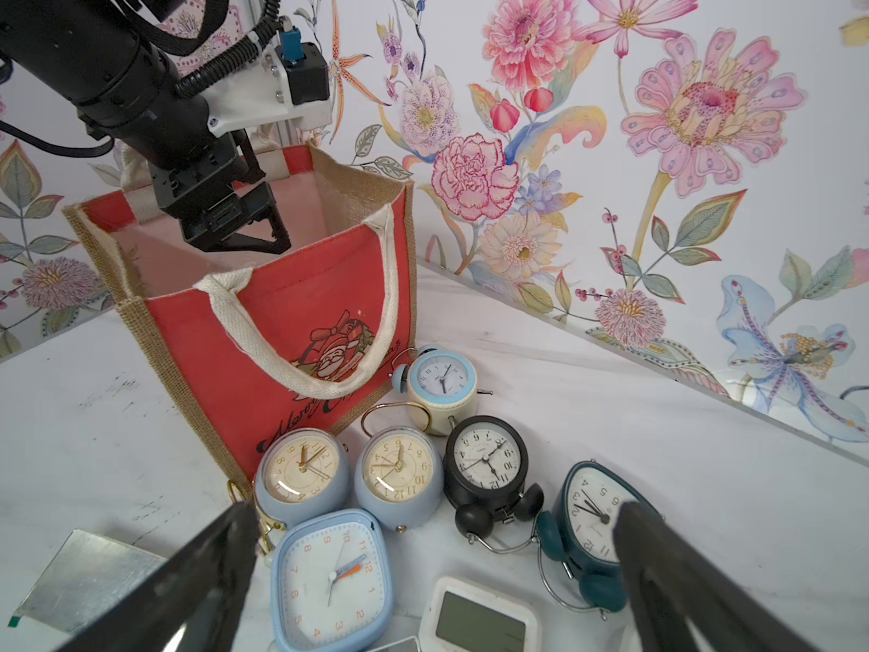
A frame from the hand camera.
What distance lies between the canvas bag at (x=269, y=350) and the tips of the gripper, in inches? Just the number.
8.6
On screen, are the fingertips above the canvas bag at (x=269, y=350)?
no
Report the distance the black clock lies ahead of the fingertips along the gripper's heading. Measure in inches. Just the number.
7.6
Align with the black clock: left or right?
right
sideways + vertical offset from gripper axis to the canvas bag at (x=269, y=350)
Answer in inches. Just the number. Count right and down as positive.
(-4.9, 2.2)
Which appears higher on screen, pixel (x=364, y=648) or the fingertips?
the fingertips
